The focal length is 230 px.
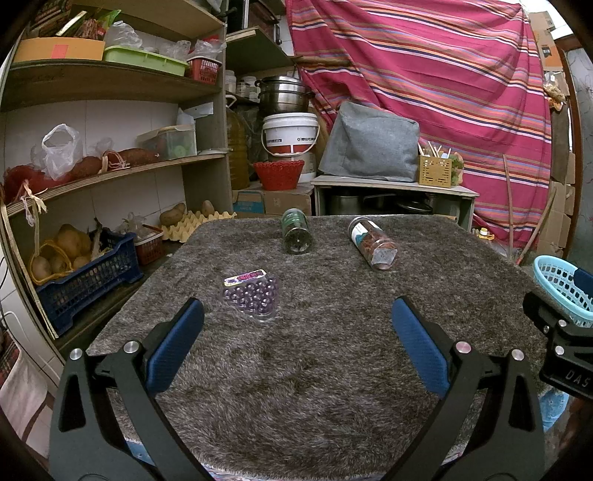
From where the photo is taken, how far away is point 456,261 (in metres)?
0.36

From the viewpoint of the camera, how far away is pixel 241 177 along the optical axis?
42.59 inches

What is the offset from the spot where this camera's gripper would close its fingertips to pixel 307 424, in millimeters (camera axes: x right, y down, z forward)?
(10, 119, 8)

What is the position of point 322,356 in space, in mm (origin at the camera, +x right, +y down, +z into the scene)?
(27, 125, 212)

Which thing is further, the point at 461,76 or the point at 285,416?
the point at 461,76

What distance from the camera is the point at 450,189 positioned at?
0.81 meters

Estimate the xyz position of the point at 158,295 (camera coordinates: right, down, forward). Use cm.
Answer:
(-22.1, 9.5, 31.0)

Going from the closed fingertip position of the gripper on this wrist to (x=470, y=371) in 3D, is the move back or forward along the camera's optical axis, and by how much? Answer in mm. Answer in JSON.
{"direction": "back", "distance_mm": 81}

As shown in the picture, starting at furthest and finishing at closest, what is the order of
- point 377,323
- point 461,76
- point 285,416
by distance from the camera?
point 461,76, point 377,323, point 285,416

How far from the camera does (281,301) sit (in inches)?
12.13

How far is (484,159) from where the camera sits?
3.343ft

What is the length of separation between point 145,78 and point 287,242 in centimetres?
65.4

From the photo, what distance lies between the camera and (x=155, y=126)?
0.74m

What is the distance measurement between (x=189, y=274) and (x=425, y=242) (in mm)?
488

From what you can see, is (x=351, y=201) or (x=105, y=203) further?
(x=351, y=201)

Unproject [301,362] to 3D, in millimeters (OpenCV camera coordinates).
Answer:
(5, 128, 206)

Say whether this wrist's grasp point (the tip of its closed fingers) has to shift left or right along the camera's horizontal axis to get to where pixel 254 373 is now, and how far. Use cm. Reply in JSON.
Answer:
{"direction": "left", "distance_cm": 4.1}

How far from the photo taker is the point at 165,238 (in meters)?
0.77

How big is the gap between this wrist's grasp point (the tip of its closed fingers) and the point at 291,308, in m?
0.17

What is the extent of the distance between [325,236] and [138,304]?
1.322 ft

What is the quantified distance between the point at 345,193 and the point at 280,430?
41.27 inches

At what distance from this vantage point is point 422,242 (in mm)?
451

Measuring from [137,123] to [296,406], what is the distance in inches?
38.44

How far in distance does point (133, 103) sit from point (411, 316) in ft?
3.31

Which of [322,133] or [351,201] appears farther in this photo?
[322,133]

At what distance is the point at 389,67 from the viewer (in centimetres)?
97.4

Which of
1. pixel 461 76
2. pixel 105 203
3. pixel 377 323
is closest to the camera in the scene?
pixel 377 323
